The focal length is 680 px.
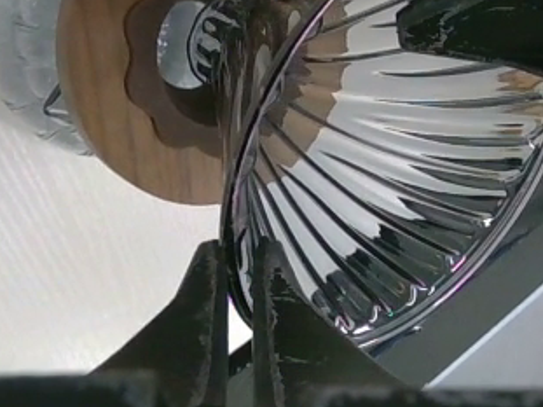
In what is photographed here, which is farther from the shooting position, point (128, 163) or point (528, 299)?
point (528, 299)

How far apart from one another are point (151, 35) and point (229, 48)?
0.024 metres

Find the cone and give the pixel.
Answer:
(423, 149)

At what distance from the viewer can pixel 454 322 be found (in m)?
0.498

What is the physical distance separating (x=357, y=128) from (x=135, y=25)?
7.0cm

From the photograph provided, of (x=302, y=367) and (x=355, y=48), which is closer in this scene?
(x=302, y=367)

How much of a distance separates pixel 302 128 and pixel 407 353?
0.326m

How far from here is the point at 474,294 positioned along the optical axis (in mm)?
503

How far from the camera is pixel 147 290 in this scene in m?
0.344

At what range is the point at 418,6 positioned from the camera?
163 mm

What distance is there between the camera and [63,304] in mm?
320

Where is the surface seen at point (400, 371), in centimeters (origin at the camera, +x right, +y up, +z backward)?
(8.9, -11.5, -47.7)

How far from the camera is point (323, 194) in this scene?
0.191m

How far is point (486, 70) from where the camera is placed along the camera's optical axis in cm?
18.6

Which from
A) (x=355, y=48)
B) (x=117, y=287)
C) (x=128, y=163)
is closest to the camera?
(x=355, y=48)

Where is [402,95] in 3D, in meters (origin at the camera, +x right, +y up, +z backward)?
(0.037, 0.031, -0.190)

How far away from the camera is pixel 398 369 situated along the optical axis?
47.6 centimetres

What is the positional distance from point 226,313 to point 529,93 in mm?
127
